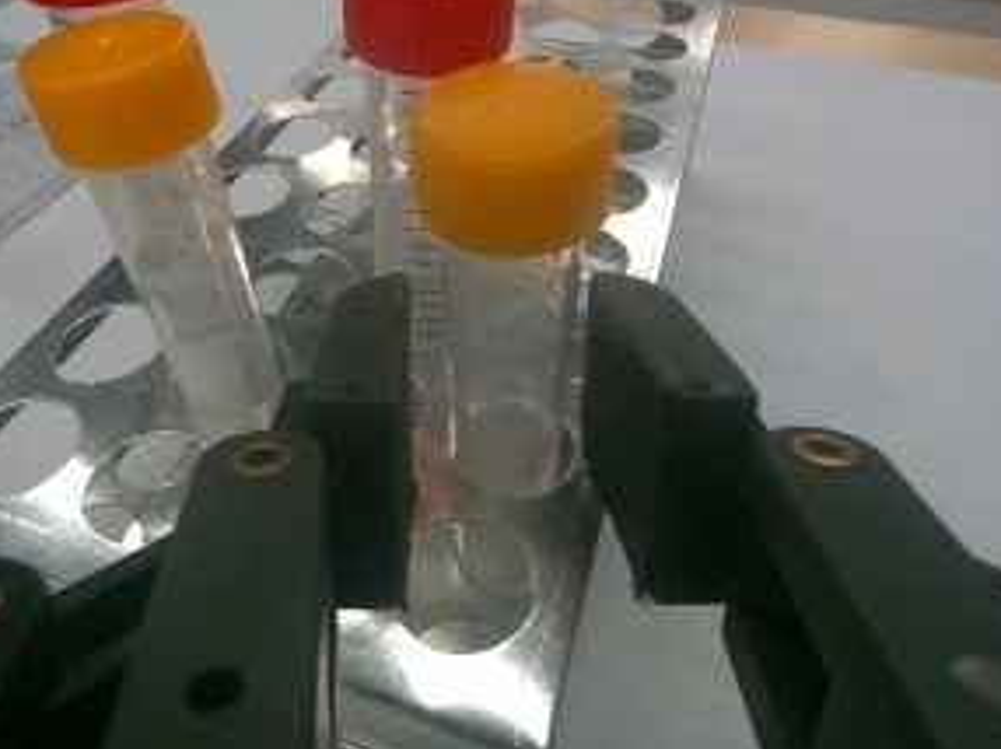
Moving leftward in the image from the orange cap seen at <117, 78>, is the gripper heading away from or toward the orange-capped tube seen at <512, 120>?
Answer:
Away from.
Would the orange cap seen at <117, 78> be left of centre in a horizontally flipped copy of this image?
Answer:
No.
